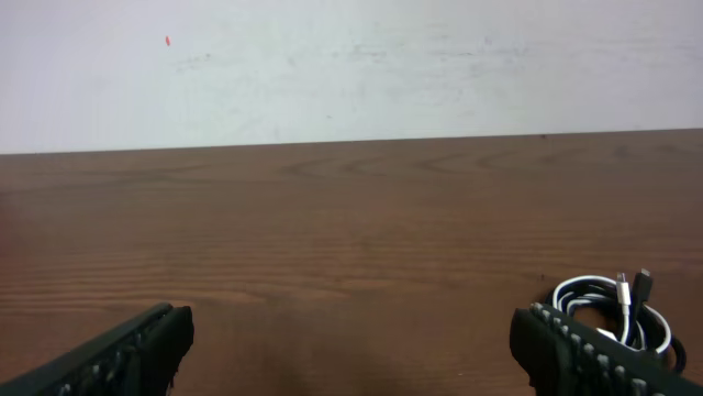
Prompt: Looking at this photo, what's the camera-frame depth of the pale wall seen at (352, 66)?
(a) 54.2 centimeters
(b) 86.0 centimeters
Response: a

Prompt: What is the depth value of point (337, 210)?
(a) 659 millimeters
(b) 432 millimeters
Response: b

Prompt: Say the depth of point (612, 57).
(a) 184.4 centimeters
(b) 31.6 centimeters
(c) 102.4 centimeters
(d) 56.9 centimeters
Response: d

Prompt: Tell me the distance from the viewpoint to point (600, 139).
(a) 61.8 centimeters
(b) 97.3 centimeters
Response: a

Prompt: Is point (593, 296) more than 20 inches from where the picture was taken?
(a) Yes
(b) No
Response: b

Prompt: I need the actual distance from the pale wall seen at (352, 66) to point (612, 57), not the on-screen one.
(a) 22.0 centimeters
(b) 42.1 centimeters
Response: b

